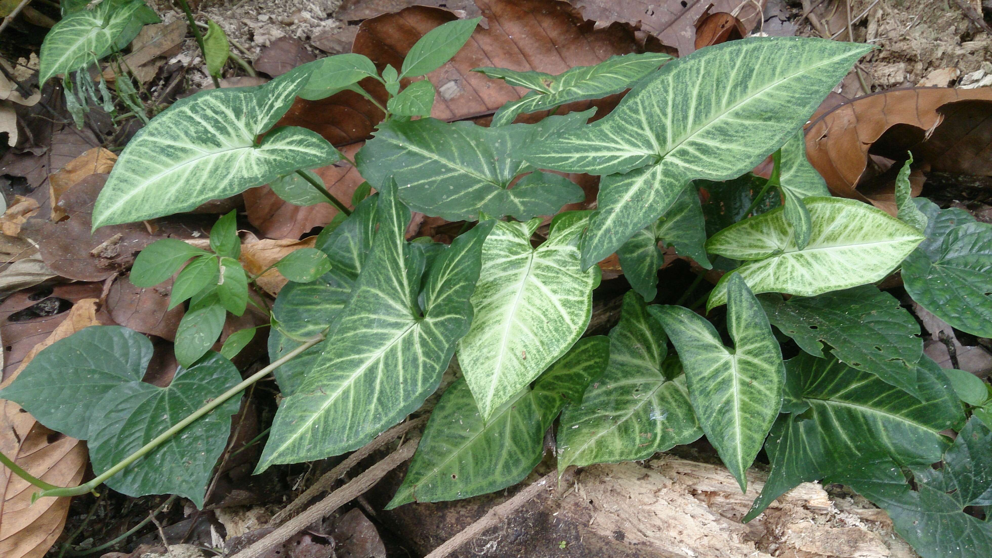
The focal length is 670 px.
- longest extent of the green leaf seen at 693,126: 5.5 inches.
- camera range to the dry stick seen at 341,470: 13.3 inches.
- nearest pick (the dark green leaf seen at 855,428, the green leaf seen at 693,126): The green leaf.
- closer to camera (the plant stem seen at 172,430 vs the curled dry leaf seen at 77,174): The plant stem.
